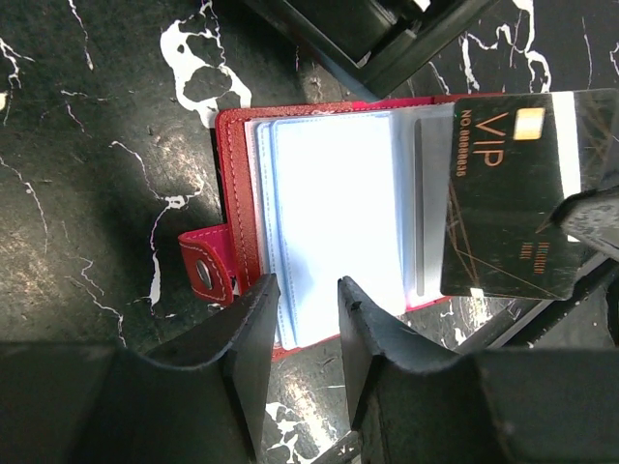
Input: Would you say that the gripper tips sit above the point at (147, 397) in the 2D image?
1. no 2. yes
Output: 2
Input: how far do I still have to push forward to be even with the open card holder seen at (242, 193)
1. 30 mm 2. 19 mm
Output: 2
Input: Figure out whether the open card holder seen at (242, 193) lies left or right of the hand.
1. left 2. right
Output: 1
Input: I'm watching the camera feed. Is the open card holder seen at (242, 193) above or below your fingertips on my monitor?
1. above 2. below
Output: 1
